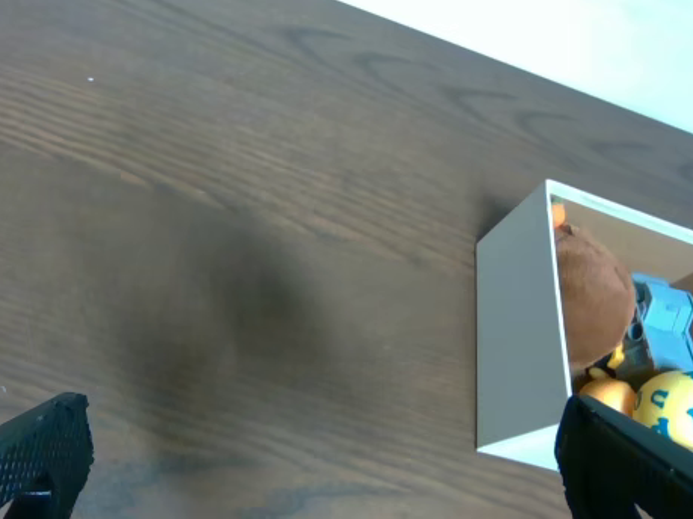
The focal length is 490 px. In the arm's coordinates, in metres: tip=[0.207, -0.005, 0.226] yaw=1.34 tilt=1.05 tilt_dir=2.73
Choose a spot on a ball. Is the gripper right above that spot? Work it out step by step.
Ball: pixel (692, 411)
Going straight down, the gripper lands at: (198, 511)
Error right in the image ≈ 0.290 m
Error up in the image ≈ 0.055 m
Image right, in the arm's axes = (cos(yaw), sin(yaw)) = (cos(1.34), sin(1.34)) = (0.229, 0.973)
Image up, in the arm's axes = (-sin(yaw), cos(yaw)) = (-0.973, 0.229)
Move = error right × image right + error up × image up = 0.290 × (0.229, 0.973) + 0.055 × (-0.973, 0.229) = (0.013, 0.295) m
Goal = tip + move = (0.207, -0.005) + (0.013, 0.295) = (0.220, 0.290) m
Length of the move = √(0.013² + 0.295²) = 0.295 m
Lined up (within 0.02 m)? 0.295 ≥ 0.02, so no
